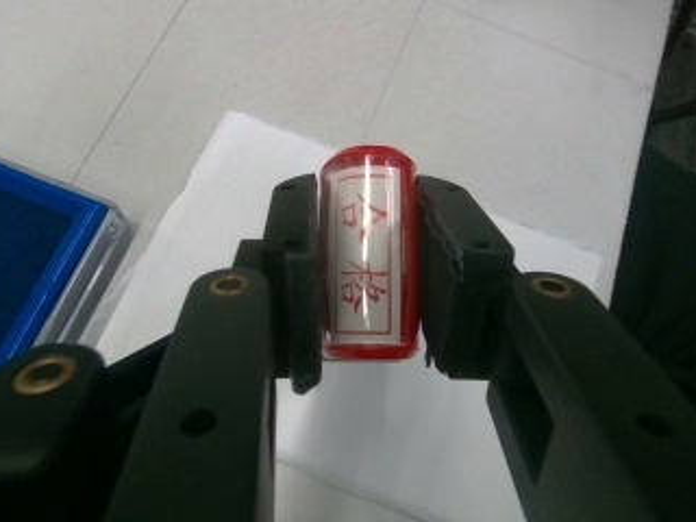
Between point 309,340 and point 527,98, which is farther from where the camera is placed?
point 527,98

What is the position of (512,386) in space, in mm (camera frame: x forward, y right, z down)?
(82, 28, 22)

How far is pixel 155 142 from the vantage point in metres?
0.17

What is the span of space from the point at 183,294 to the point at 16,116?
3.77 inches

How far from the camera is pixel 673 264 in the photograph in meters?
0.30

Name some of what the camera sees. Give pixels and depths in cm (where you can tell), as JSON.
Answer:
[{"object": "white paper sheet", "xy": [383, 425], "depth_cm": 15.4}, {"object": "clear stamp", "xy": [368, 259]}]

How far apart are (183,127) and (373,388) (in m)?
0.12

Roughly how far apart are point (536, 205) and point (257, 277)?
139mm

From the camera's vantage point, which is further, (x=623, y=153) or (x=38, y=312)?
(x=623, y=153)

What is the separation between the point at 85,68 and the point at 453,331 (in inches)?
6.95

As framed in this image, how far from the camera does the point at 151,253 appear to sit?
16.1cm

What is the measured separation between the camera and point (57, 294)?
5.60 inches

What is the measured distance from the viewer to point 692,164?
40.44 inches

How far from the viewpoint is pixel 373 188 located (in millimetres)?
103

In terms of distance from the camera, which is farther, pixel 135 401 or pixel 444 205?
pixel 444 205

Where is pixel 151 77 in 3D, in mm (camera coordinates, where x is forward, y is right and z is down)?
(182, -78, -73)

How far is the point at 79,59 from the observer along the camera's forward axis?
0.18 m

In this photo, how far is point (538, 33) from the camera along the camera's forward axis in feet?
0.69
